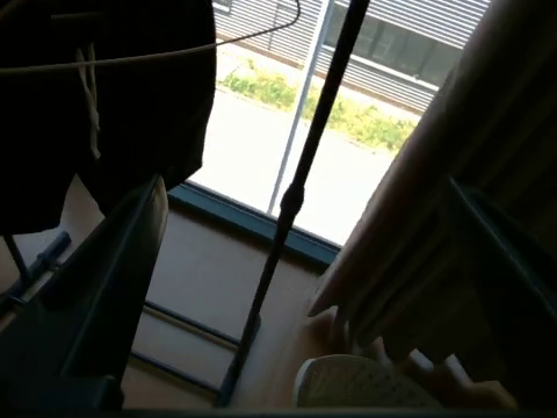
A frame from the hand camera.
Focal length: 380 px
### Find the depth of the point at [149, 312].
114.8 cm.

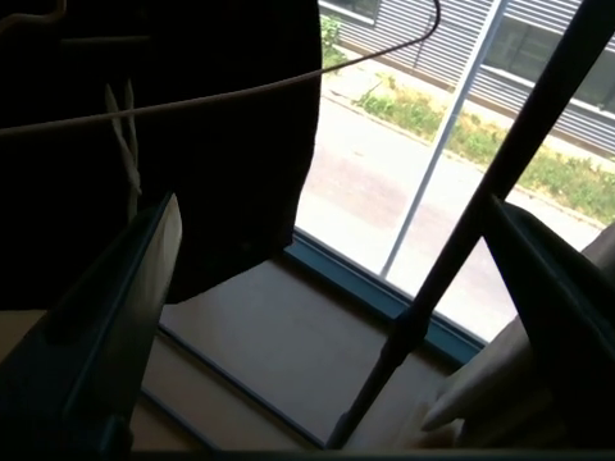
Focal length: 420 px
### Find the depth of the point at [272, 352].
109.2 cm.

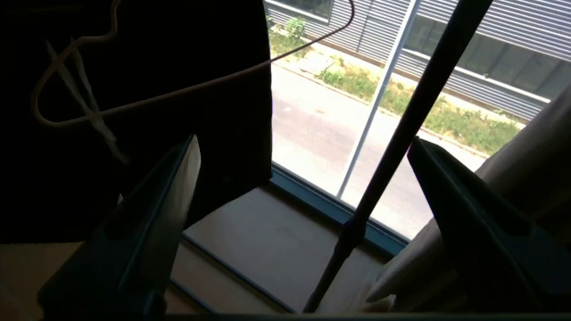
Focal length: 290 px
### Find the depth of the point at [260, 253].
108.9 cm.

